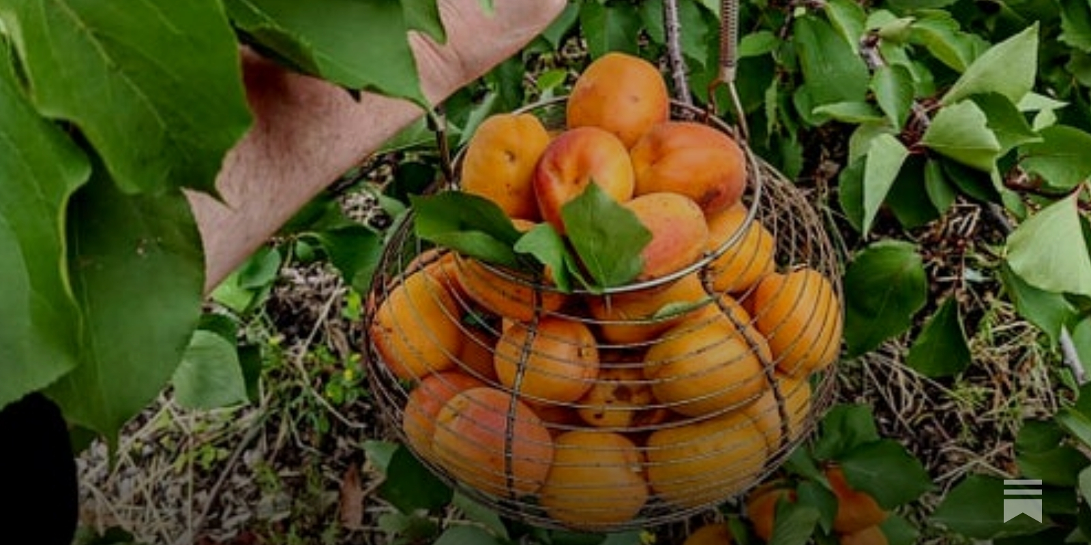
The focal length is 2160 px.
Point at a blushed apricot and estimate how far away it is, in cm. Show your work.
Location: (492, 443)
Endpoints: (440, 411), (545, 474)
Apparent span = sqrt((545 - 440)^2 + (474 - 411)^2) = 122 px
True span ≈ 5.3 cm
Depth = focal length * true span / apparent span = 2160 * 5.3 / 122 = 93.8 cm
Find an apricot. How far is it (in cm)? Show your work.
Location: (646, 310)
Endpoints: (598, 324), (706, 293)
Apparent span = sqrt((706 - 598)^2 + (324 - 293)^2) = 112 px
True span ≈ 4.7 cm
Depth = focal length * true span / apparent span = 2160 * 4.7 / 112 = 90.6 cm
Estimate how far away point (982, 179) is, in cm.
101.3
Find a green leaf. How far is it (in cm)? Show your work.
Location: (129, 299)
Endpoints: (112, 439), (142, 196)
Apparent span = sqrt((142 - 112)^2 + (439 - 196)^2) = 245 px
True span ≈ 7.3 cm
Depth = focal length * true span / apparent span = 2160 * 7.3 / 245 = 64.4 cm
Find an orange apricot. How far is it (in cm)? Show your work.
Location: (691, 163)
Endpoints: (632, 148), (745, 179)
Apparent span = sqrt((745 - 632)^2 + (179 - 148)^2) = 117 px
True span ≈ 4.9 cm
Depth = focal length * true span / apparent span = 2160 * 4.9 / 117 = 90.5 cm
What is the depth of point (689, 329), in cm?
90.5
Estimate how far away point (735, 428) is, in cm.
93.6
